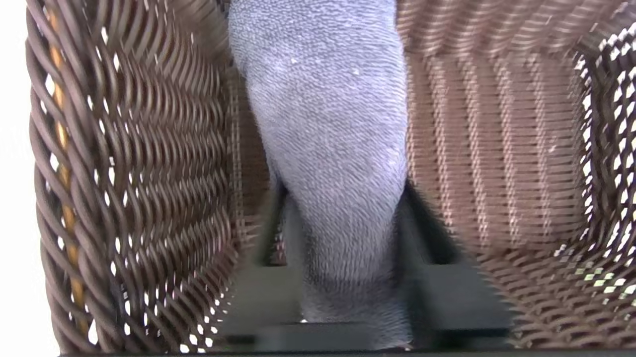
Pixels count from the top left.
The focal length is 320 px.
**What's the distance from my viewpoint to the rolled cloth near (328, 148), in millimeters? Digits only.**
134

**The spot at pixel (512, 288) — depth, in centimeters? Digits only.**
17.5

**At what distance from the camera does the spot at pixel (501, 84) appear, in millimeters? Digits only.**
206

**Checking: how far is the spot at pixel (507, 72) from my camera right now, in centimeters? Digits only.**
20.6

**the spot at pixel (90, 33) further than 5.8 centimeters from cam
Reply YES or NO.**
YES

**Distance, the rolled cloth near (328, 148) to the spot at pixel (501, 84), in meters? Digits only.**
0.144

